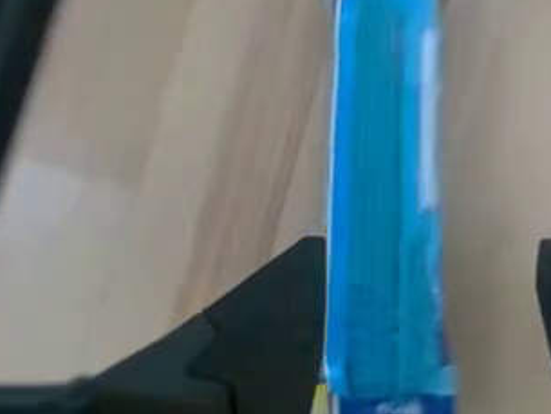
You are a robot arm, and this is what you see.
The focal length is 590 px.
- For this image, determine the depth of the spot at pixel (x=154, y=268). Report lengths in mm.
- 183 mm
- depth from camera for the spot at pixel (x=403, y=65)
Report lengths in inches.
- 6 in
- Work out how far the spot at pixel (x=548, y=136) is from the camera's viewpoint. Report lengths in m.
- 0.15 m
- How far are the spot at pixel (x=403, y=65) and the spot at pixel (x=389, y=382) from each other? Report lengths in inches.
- 3 in
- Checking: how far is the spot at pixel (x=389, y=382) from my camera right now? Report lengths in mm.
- 139 mm
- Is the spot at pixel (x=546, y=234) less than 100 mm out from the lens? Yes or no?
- No
